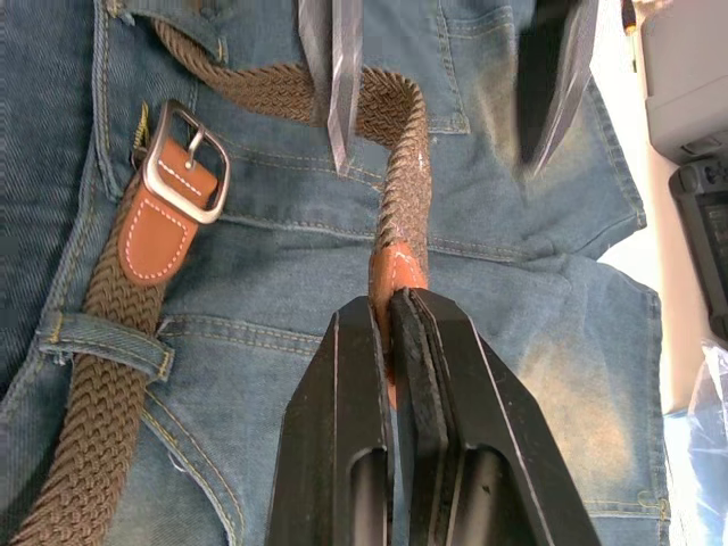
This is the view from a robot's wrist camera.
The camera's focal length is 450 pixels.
Input: For a two-finger grasp, how wide is the silver buckle (cm)?
Output: ~3.5 cm
Input: how far away is the denim shorts @ x=516, y=241 from the silver buckle @ x=155, y=184
I need it in cm.
Output: ~24.6 cm
Input: Which has more distance from the camera: the silver buckle or the denim shorts?
Output: the denim shorts
